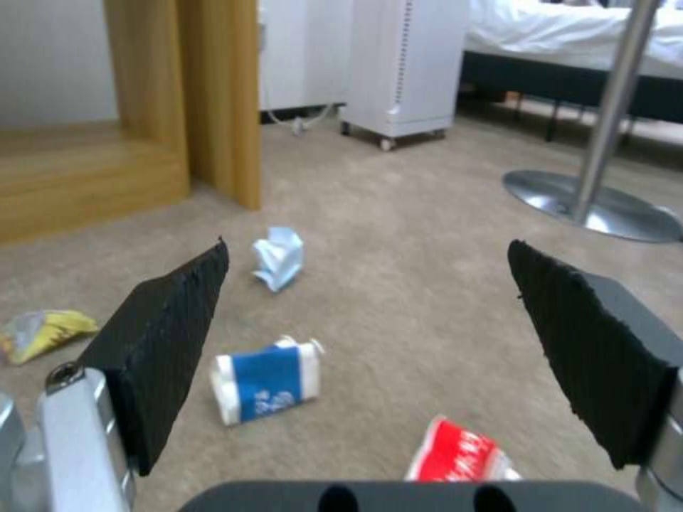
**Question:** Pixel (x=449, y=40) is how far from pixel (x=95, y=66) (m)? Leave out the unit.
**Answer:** 1.381

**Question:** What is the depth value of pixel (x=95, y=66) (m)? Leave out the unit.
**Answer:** 1.109

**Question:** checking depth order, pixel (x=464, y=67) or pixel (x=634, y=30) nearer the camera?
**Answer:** pixel (x=634, y=30)

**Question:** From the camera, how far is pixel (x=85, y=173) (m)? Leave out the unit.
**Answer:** 0.720

